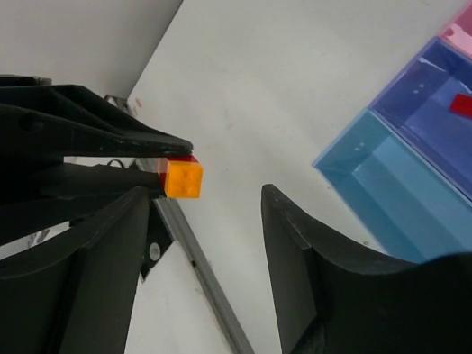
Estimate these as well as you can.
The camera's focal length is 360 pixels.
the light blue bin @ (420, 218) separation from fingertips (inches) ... 10.7
